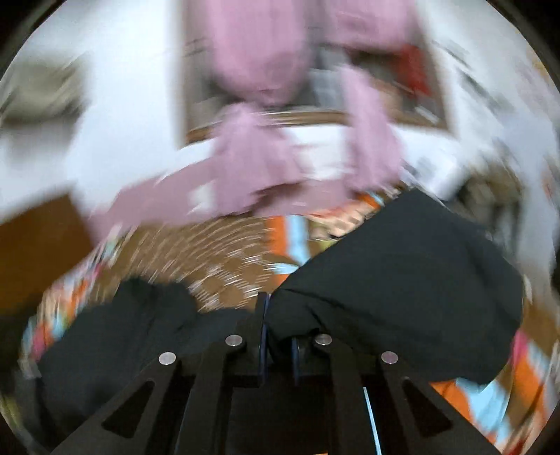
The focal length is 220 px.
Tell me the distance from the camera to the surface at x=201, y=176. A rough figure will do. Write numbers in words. One hundred eight centimetres
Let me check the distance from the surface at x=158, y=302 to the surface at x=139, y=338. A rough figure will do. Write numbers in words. Ten centimetres
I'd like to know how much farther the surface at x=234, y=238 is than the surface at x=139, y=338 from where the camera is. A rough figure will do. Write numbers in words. Forty-one centimetres
